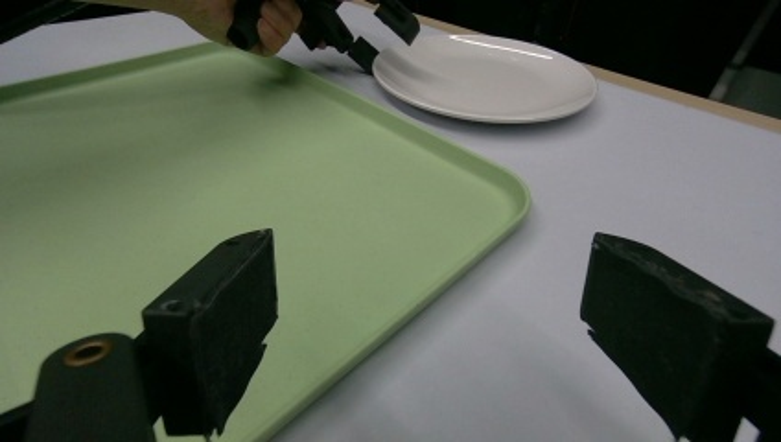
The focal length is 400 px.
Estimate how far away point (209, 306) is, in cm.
6.4
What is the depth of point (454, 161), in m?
0.273
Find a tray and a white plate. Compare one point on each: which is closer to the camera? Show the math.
Tray: at (183, 148), depth ≈ 28.6 cm
White plate: at (487, 78), depth ≈ 38.1 cm
Comparison: 28.6 < 38.1
Answer: tray
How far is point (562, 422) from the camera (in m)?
0.155
